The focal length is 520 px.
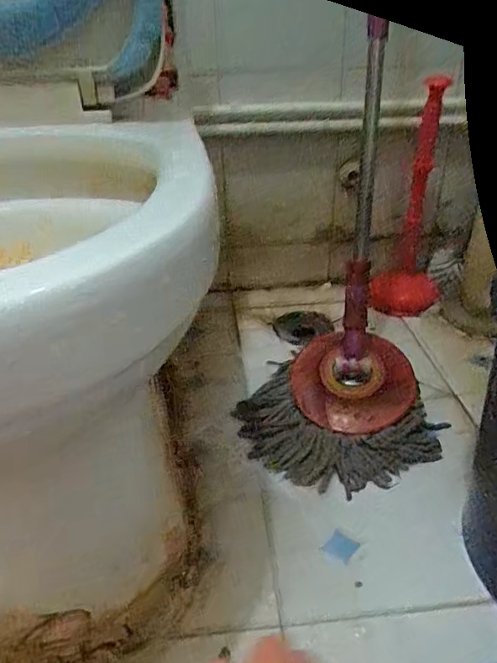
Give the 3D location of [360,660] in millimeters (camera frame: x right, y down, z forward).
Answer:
(99, 289, 459)

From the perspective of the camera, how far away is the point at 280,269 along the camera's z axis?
0.977 metres

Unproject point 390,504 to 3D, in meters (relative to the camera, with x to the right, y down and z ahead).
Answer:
(0.160, 0.195, 0.585)

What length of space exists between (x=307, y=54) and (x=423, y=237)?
36.5cm

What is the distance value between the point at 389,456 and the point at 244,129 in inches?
20.34

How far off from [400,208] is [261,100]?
0.933 feet

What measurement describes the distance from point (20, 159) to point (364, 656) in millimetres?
567

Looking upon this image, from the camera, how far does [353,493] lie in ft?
1.967

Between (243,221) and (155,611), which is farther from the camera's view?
(243,221)

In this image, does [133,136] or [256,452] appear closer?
[133,136]

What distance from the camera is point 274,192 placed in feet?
2.882

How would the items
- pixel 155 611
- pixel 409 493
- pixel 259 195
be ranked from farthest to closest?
pixel 259 195
pixel 409 493
pixel 155 611

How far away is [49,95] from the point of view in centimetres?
51.1

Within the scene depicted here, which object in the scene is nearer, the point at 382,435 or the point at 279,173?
the point at 382,435

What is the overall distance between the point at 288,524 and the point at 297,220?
541 millimetres

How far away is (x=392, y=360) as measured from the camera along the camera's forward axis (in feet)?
2.281

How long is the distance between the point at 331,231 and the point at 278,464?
1.566 feet

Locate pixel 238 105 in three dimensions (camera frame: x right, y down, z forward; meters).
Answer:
(-0.015, -0.326, 0.752)

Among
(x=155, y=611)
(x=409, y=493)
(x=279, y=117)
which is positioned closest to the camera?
(x=155, y=611)

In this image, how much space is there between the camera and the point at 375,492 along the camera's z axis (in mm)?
599

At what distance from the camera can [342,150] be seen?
838 millimetres

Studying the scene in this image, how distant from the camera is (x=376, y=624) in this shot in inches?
18.86

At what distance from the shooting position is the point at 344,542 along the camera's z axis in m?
0.551
